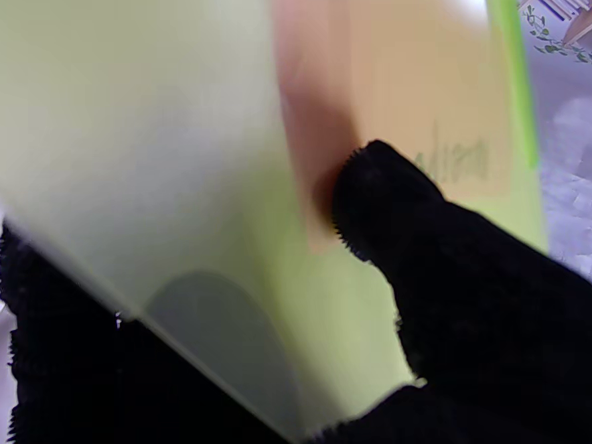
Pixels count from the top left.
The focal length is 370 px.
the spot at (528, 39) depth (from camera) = 855 millimetres
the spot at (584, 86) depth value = 825 millimetres
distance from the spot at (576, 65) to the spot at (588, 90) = 70 millimetres
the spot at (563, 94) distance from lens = 806 millimetres
